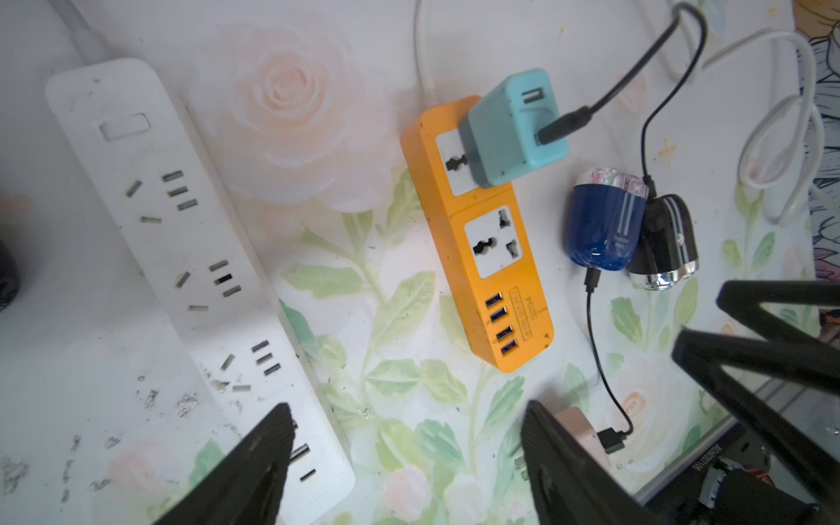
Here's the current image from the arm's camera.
Q: So how far away from us is the teal adapter in this picture? No need to be exact. Reply in plain English.
A: In camera coordinates, the teal adapter has a depth of 6 inches.
Q: How wide is the teal adapter, so I know how far to open the claw? No need to be exact. Reply in plain English.
A: The teal adapter is approximately 2 inches in width.
